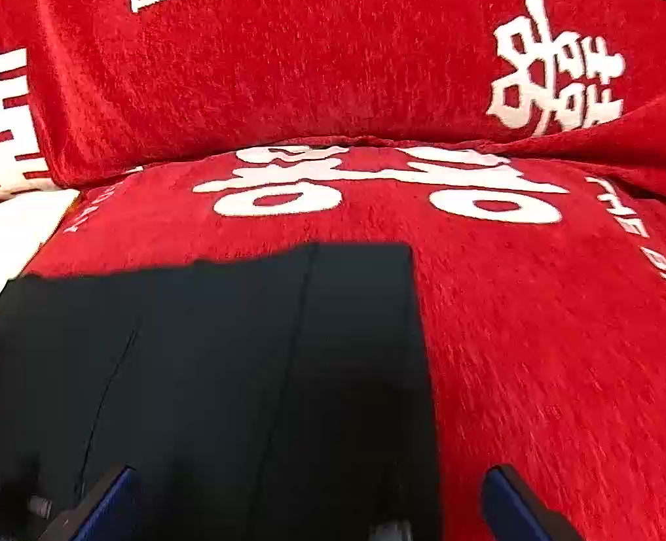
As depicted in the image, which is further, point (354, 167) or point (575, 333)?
point (354, 167)

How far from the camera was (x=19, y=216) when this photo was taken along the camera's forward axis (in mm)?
455

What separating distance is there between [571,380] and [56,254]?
450 mm

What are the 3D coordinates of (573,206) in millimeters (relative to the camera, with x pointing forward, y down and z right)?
(332, -71, 225)

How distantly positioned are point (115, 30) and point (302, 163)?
0.992 ft

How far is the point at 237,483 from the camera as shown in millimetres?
115

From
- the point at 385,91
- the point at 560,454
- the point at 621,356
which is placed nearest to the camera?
the point at 560,454

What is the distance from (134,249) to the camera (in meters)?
0.324

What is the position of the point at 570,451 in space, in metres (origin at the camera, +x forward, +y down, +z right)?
(0.155, 0.079, 0.116)

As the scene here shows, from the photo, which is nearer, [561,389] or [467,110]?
[561,389]

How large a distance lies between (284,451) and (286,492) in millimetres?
14

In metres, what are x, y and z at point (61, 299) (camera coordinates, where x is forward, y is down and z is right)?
(0.191, 0.009, -0.152)

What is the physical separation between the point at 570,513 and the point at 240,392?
0.507 ft

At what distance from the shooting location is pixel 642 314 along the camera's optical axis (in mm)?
220

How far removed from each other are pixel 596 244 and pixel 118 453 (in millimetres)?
352

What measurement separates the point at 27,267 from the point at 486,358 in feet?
1.465

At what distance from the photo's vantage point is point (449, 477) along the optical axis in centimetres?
15.4

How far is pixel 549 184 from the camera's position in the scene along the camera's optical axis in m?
0.366

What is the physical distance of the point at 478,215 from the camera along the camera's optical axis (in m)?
0.314

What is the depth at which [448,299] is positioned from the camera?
0.235 m

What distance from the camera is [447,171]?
15.24 inches

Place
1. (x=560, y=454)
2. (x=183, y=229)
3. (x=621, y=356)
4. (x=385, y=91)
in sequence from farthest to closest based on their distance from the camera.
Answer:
(x=385, y=91) → (x=183, y=229) → (x=621, y=356) → (x=560, y=454)
